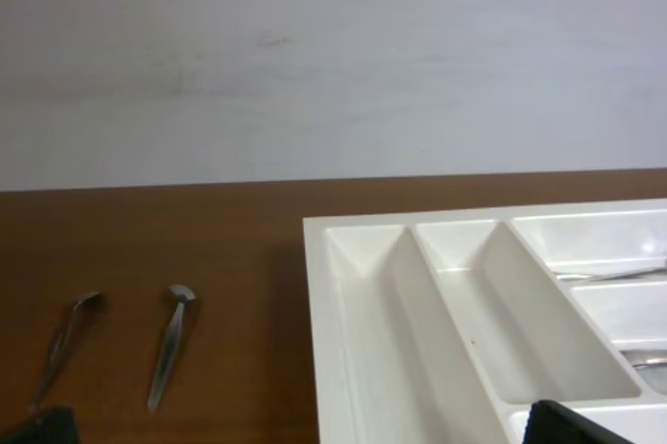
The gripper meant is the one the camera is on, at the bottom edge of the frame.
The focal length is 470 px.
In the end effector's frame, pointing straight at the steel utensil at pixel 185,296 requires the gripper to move down.
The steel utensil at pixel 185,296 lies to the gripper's left.
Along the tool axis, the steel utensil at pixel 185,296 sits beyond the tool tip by 28.5 cm.
